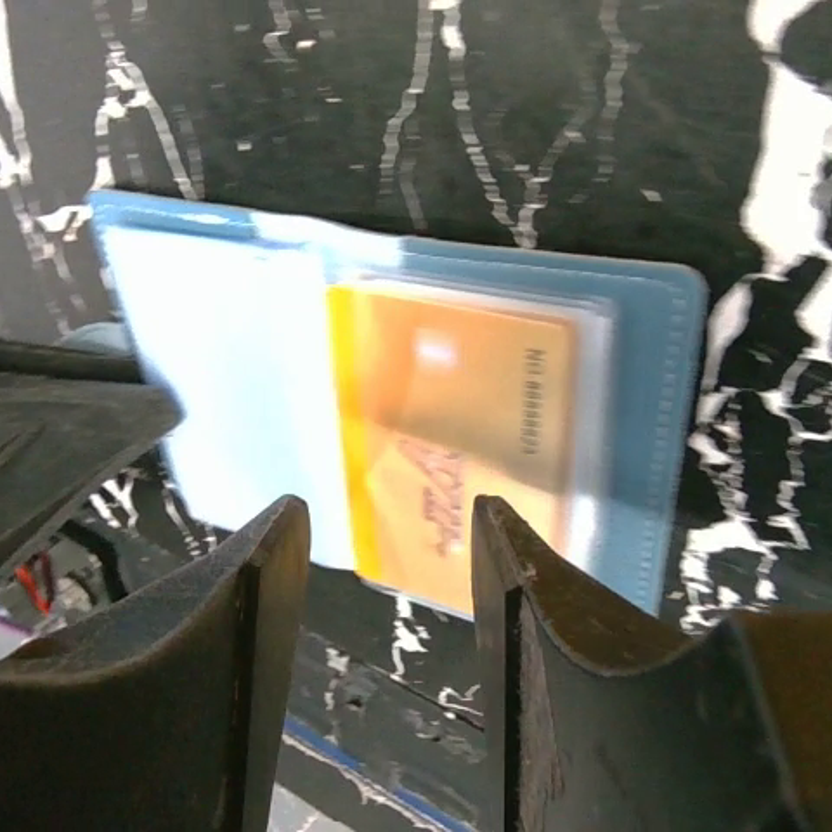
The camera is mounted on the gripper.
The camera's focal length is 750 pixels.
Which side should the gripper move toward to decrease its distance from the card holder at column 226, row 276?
Left.
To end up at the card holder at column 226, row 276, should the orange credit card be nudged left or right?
Left.
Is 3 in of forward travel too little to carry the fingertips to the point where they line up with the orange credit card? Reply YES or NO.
NO.
